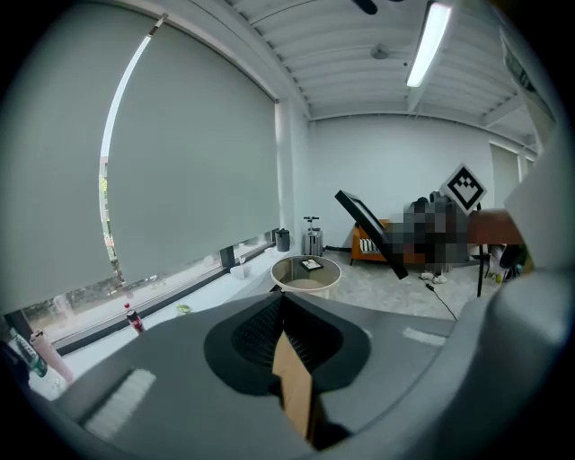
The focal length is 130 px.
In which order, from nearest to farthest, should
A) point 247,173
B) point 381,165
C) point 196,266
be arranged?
1. point 196,266
2. point 247,173
3. point 381,165

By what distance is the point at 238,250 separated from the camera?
1562mm

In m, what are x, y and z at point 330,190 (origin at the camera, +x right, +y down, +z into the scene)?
(0.904, -0.766, 2.617)

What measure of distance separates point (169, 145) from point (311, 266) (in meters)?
1.416

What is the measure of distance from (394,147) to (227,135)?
284.1 centimetres

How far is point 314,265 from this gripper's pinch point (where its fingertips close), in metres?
1.157

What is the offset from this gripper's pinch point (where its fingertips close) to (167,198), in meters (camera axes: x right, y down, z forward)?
(-0.724, -0.240, 0.552)

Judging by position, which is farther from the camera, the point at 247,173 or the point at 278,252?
the point at 278,252

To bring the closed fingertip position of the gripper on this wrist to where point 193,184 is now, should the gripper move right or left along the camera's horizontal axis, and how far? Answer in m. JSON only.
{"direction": "left", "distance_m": 0.643}

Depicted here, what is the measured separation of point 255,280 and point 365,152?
2846 millimetres

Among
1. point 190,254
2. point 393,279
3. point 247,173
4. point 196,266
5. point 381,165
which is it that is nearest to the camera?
point 190,254

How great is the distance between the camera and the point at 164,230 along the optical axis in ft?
2.166

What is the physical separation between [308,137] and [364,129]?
1.129 meters

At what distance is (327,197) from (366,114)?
6.317 ft

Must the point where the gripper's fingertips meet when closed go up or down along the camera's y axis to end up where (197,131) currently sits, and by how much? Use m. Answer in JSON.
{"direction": "up", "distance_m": 0.761}

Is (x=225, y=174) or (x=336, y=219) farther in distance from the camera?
(x=336, y=219)

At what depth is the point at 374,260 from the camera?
217.1 cm

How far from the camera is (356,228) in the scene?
2.411 meters

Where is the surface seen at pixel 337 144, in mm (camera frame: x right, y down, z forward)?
(1037, -1694, 2361)

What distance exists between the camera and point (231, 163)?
1.096 meters

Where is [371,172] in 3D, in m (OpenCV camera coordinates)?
(1.642, -1.084, 2.228)

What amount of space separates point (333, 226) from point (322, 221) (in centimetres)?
25.2

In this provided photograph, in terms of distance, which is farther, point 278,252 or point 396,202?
point 396,202

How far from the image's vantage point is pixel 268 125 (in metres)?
1.537

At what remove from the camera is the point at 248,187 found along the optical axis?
4.358 feet

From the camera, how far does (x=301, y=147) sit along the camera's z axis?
2044 millimetres

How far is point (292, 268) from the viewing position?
1.212 m
